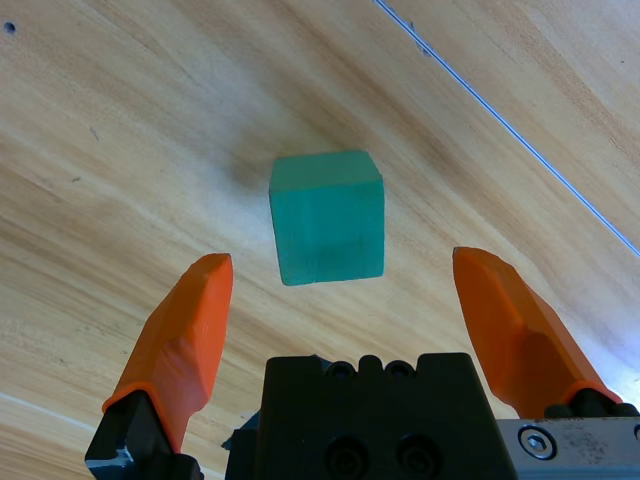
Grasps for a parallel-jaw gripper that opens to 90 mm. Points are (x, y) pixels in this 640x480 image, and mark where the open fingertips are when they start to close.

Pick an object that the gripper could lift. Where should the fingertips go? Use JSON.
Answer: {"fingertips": [[252, 212], [397, 196]]}

